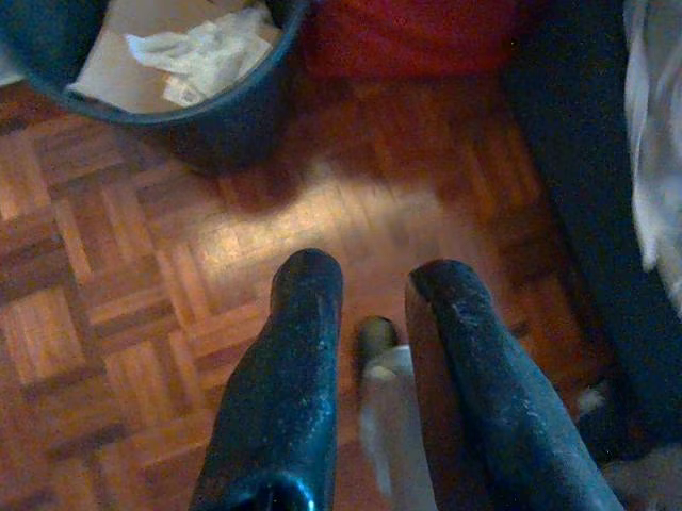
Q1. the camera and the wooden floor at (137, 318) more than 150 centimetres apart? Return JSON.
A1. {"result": false}

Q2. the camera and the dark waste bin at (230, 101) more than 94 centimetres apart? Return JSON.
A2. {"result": false}

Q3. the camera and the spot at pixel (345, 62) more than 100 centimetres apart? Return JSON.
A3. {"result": false}

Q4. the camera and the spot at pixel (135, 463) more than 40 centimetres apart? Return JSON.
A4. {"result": true}

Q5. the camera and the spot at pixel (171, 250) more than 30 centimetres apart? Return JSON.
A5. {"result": true}

